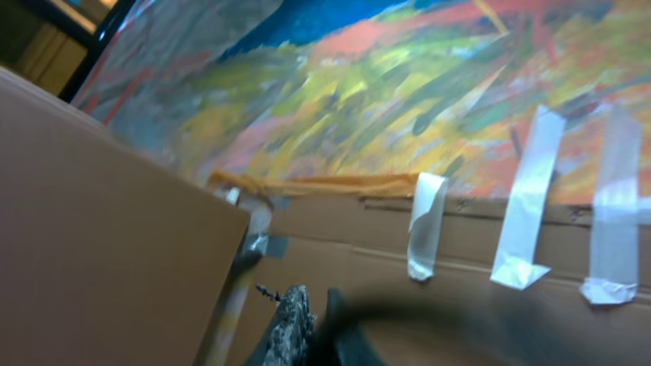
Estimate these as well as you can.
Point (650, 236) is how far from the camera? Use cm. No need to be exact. about 17 cm
